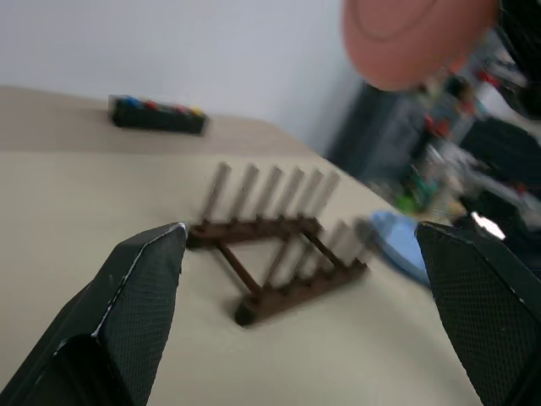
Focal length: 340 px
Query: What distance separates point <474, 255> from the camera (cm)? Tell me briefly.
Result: Somewhere near 7.4 cm.
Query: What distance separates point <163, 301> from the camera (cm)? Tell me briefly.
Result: That's 8.3 cm.
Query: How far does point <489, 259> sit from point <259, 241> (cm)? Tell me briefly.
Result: Straight line: 35.7 cm.
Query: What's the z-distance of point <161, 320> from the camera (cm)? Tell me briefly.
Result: The depth is 8.1 cm.
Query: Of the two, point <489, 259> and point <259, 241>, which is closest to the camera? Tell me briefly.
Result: Point <489, 259> is closer to the camera.
